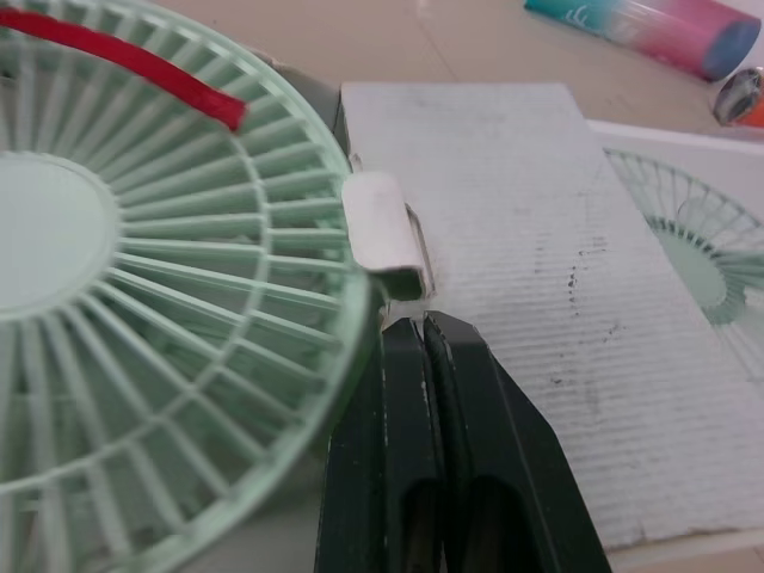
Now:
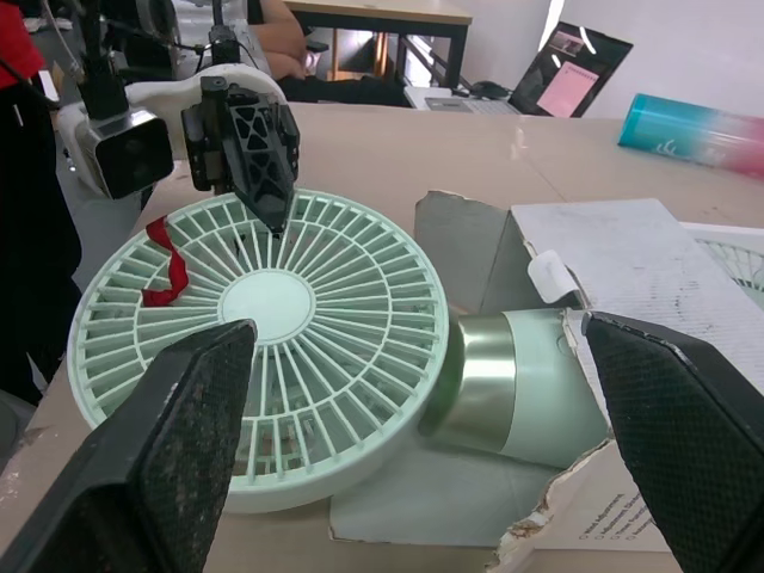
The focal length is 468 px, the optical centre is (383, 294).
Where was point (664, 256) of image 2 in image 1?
[564, 183]
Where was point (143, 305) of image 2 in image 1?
out of view
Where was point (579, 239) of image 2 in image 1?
[440, 150]
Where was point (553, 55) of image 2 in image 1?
out of view
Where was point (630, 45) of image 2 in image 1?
out of view
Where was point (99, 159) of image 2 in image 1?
out of view
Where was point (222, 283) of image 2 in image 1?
out of view
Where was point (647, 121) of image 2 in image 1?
out of view
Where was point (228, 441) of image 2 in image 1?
on the gripper
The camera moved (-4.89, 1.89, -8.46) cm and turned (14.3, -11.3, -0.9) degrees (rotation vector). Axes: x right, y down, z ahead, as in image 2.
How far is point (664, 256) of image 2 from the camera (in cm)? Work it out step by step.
Match in image 1: (564, 183)
Lens distortion: small
Without the rotation = (564, 183) rotated by (-14.3, 11.3, 0.9) degrees = (675, 301)
Shift in y = 301 - 256 = 45 px
Pixels from centre = 301 - 294 = 7 px
Depth = (focal length * move down - pixels from centre * move ahead) / shift = (468 * 1.89 - 7 * (-8.46)) / 45 = (884.52 - (-59.22)) / 45 = 943.74 / 45 = 21.0 cm
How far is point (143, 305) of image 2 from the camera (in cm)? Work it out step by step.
Match in image 1: out of view, so can't triangulate
Depth ≈ 18.8 cm
